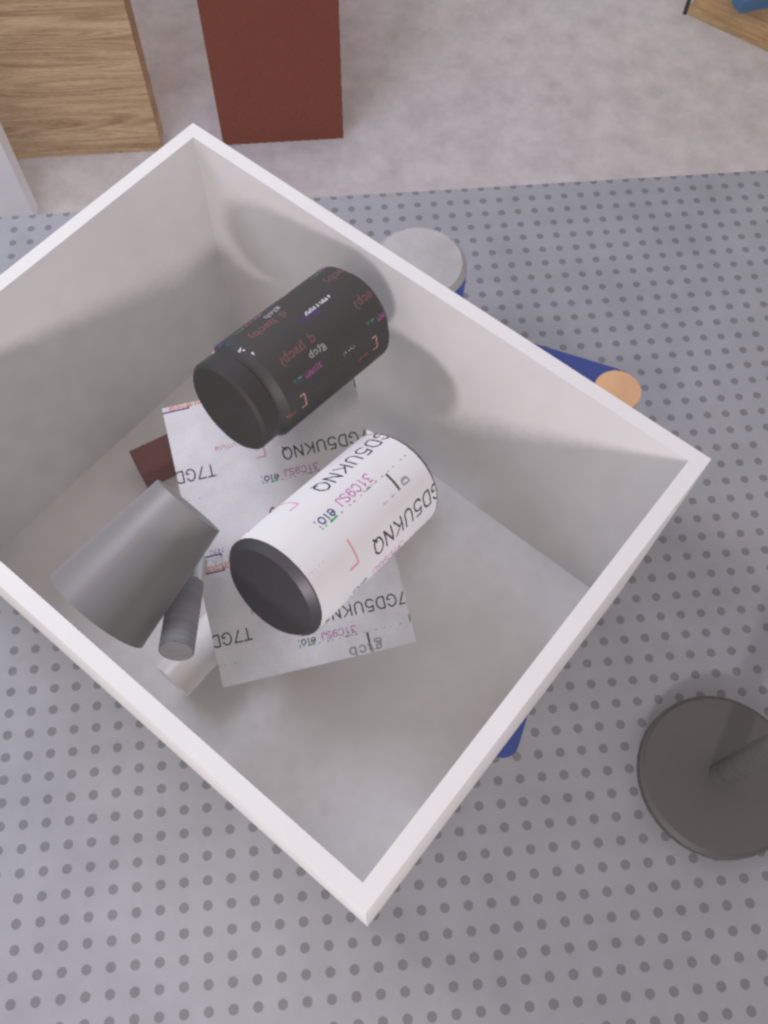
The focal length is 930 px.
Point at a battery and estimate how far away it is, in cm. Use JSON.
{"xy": [183, 618], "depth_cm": 55.1}
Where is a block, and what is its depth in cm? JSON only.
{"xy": [154, 460], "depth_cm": 73.1}
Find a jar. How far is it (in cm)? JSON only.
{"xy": [292, 357], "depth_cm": 53.7}
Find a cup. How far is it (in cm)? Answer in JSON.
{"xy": [136, 564], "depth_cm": 52.4}
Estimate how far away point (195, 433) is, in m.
0.608
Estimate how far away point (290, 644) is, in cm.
60.0
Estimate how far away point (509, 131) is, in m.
2.132
